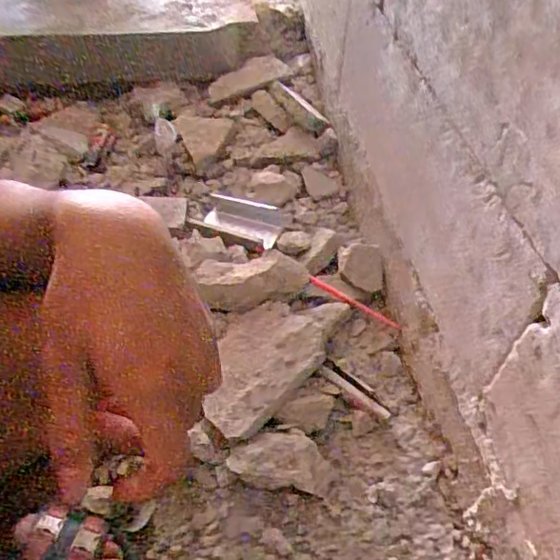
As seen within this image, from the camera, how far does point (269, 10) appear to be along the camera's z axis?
119.1 centimetres

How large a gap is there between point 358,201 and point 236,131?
0.320m

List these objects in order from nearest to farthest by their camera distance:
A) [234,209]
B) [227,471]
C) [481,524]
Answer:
[481,524] < [227,471] < [234,209]

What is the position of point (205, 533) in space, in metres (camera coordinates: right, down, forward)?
(-0.087, 0.297, 0.645)

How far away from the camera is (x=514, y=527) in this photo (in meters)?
0.509

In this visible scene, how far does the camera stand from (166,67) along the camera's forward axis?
1.151 meters

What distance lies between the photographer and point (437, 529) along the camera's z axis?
647 millimetres

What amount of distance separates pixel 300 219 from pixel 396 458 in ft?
1.412

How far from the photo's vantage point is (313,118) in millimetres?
1051

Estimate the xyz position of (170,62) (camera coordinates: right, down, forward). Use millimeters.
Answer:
(-228, -451, 1144)

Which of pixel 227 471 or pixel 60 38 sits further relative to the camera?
pixel 60 38

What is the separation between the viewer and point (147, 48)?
1122 mm

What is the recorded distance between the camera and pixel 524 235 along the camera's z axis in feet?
1.499

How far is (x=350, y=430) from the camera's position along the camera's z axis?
0.720 meters

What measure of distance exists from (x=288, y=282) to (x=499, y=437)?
0.385 m

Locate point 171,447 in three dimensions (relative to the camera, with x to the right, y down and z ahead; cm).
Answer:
(-13.4, 20.7, 68.4)

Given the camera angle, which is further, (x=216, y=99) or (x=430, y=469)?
(x=216, y=99)

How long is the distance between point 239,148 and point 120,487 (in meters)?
0.668

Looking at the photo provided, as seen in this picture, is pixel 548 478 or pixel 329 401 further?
pixel 329 401

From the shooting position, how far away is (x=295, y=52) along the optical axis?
1.151 m

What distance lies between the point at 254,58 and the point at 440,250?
697mm

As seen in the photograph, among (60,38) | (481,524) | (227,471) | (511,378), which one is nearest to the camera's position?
(511,378)

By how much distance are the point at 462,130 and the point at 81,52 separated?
2.714 ft
